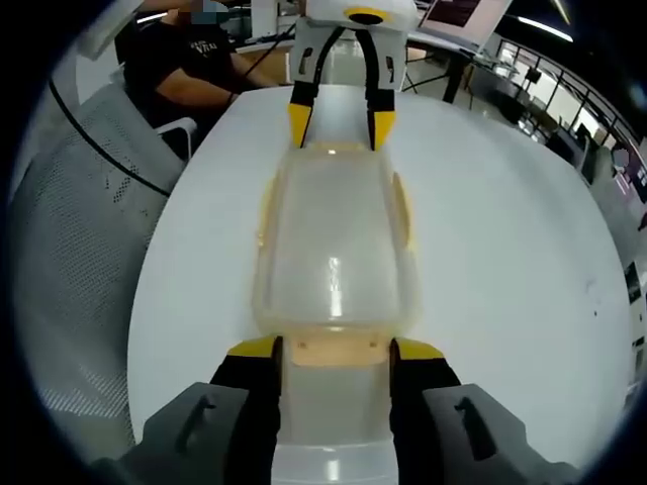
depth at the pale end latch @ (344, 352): 4.7 inches
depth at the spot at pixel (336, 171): 7.7 inches
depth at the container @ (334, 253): 6.0 inches
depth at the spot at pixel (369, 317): 5.2 inches
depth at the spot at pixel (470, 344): 4.8 inches
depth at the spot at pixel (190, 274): 5.5 inches
